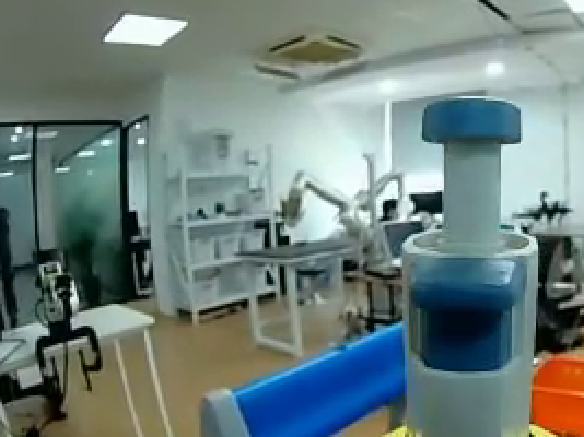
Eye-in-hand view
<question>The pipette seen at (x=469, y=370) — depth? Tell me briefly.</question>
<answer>I'd estimate 0.2 feet.</answer>
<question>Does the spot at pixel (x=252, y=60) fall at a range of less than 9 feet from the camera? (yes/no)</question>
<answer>No</answer>
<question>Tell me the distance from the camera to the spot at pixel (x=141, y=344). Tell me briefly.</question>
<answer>That's 13.1 feet.</answer>
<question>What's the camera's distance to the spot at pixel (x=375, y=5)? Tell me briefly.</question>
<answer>11.0 feet from the camera.</answer>
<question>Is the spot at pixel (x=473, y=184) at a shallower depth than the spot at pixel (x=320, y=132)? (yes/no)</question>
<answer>Yes</answer>
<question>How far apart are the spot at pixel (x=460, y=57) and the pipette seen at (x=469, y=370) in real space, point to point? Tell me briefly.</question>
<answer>About 15.4 feet.</answer>
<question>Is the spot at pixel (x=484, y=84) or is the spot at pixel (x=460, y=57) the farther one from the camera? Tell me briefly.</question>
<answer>The spot at pixel (x=484, y=84) sits farther back.</answer>
